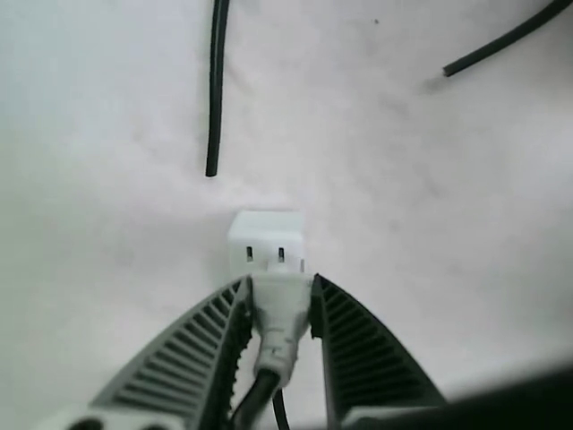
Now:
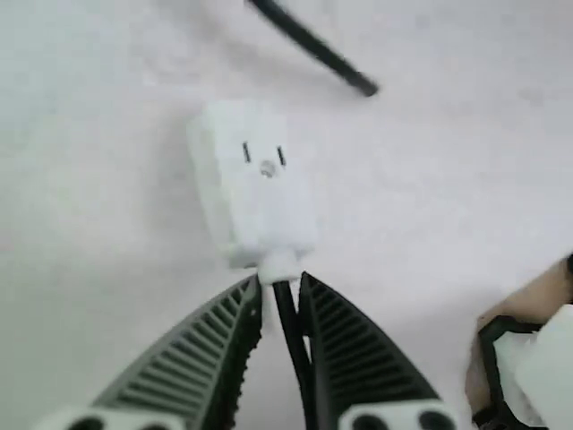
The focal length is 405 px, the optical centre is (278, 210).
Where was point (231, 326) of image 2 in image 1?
on the gripper
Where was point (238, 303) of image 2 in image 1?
on the gripper
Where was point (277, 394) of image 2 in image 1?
out of view
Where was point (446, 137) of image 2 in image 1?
hidden
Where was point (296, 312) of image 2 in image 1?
on the gripper
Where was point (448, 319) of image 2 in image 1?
out of view
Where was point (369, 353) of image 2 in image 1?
on the gripper
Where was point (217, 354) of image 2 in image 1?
on the gripper
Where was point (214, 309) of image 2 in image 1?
on the gripper
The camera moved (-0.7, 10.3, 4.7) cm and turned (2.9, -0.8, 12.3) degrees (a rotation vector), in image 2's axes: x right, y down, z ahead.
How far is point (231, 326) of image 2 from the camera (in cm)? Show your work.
Match in image 1: it moves with the camera, so can't triangulate
Depth ≈ 10.7 cm
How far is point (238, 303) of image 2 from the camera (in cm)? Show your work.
Match in image 1: it moves with the camera, so can't triangulate
Depth ≈ 11.9 cm
